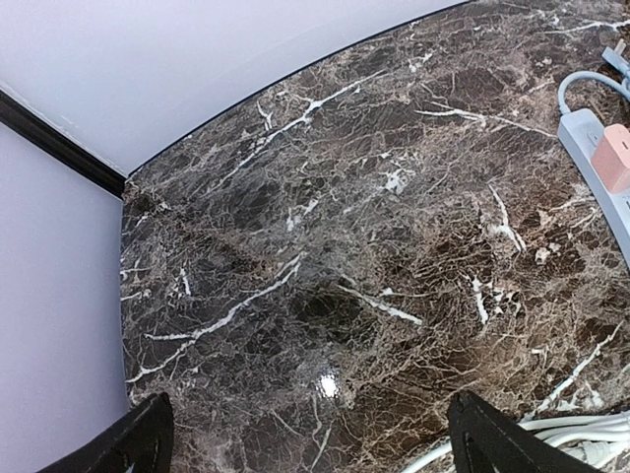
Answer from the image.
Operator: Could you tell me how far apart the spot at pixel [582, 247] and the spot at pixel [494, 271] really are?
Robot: 9 cm.
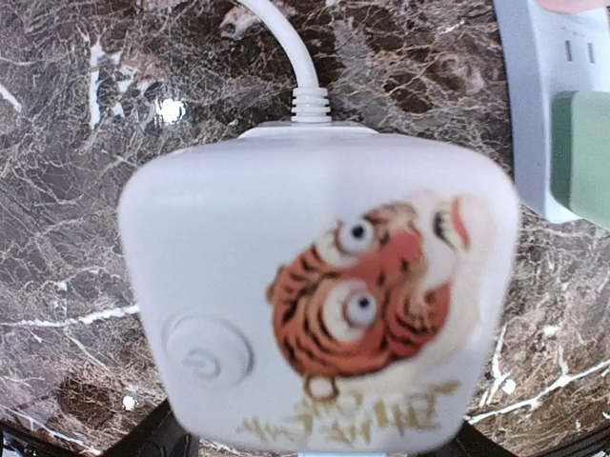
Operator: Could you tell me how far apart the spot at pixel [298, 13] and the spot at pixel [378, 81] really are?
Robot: 4 cm.
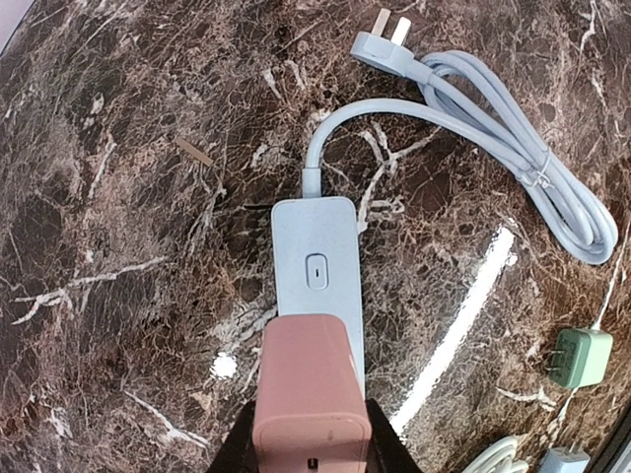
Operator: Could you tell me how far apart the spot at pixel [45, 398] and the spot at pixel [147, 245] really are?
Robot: 18 cm.
